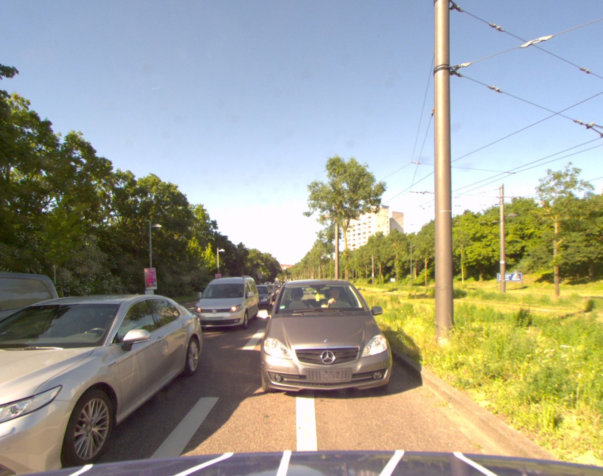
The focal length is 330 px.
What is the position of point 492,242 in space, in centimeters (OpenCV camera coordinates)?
(2677, 88, 4842)

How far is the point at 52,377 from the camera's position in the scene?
2.64 meters

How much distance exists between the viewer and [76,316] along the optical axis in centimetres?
372

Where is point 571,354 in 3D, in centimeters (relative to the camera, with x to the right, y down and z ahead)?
(445, 193, 546)

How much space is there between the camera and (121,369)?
3.27 m

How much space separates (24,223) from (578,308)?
96.9 ft

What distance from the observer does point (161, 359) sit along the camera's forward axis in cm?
417

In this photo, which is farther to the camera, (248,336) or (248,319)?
(248,319)

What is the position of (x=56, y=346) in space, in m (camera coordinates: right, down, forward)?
(-3.34, 1.47, 4.21)

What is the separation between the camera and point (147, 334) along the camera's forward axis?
13.6 ft

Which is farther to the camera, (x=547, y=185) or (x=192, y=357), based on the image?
(x=547, y=185)

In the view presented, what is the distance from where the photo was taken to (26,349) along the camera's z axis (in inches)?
153

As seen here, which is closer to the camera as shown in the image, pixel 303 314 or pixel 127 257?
pixel 303 314

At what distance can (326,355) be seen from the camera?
158 inches

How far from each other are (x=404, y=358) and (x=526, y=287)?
42675 millimetres

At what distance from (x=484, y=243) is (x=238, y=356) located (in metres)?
49.6

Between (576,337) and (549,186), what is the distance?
1834cm

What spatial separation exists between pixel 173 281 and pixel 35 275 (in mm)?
15384

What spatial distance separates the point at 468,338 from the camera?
6461 millimetres

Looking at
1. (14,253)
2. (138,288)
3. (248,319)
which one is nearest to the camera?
(248,319)

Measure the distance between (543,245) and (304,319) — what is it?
141ft

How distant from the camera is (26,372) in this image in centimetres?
272

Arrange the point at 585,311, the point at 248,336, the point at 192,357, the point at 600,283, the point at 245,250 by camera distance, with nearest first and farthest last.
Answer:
the point at 192,357 < the point at 248,336 < the point at 585,311 < the point at 600,283 < the point at 245,250
